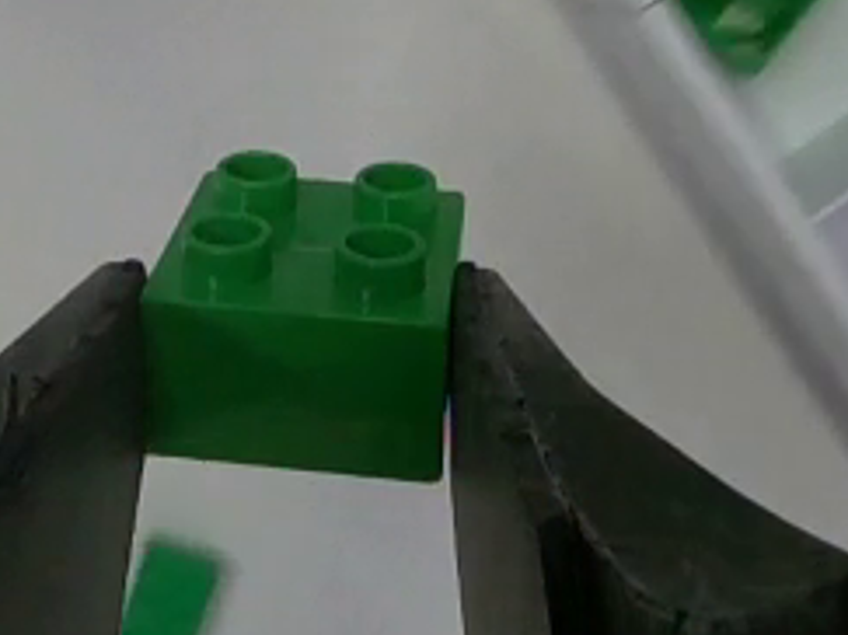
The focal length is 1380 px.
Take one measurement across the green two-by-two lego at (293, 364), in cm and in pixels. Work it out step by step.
Actual span ≈ 3.3 cm
Edges: (285, 467), (310, 178)
Span in pixels = √((310 - 285)² + (467 - 178)²) = 290 px
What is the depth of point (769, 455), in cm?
29.2
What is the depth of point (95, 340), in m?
0.118
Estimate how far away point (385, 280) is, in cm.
13.7
